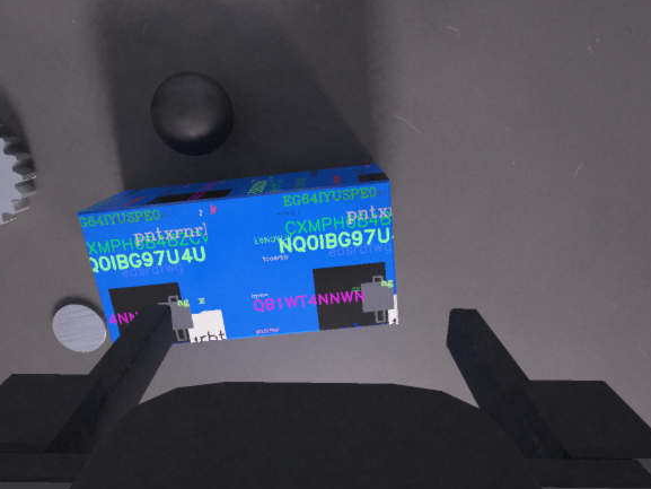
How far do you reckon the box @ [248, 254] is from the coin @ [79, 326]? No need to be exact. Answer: Looks like 10 cm.
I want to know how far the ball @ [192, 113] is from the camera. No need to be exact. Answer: About 16 cm from the camera.
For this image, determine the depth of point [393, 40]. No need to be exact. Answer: 18 cm from the camera.
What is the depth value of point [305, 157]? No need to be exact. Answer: It's roughly 19 cm from the lens.
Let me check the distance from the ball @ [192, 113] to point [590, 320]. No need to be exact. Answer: 19 cm
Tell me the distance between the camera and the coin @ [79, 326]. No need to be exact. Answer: It's about 21 cm away.
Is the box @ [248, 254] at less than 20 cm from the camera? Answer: Yes.
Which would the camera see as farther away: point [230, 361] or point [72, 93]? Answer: That would be point [230, 361].
